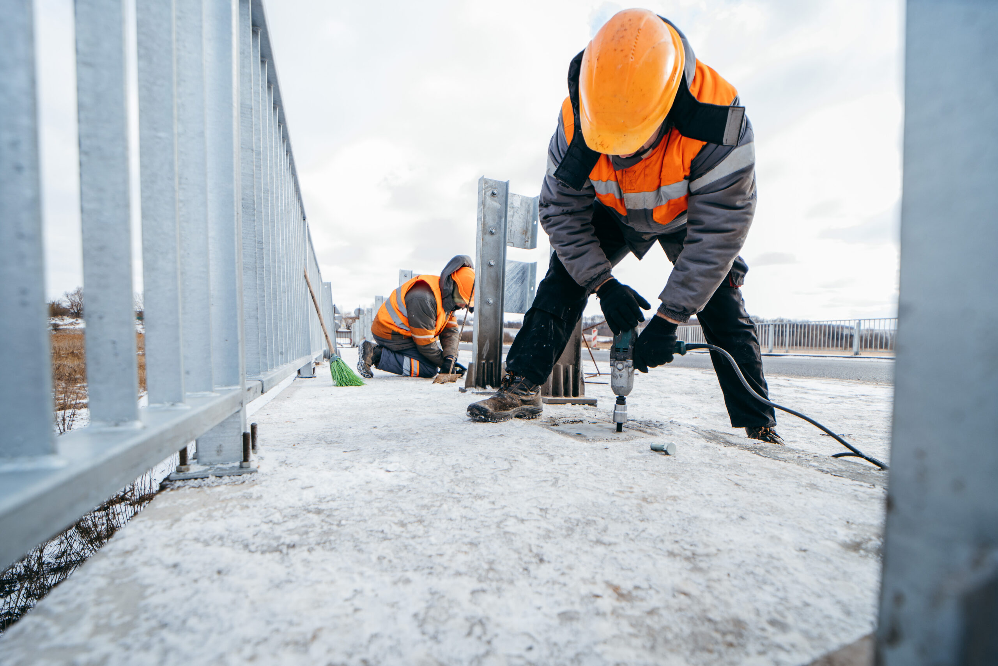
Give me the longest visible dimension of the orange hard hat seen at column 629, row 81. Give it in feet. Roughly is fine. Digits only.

1

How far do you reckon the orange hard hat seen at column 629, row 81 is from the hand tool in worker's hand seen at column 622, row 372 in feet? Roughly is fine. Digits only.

2

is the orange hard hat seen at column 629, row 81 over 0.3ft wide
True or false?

true

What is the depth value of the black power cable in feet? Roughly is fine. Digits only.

4

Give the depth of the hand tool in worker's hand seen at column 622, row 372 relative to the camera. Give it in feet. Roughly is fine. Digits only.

4

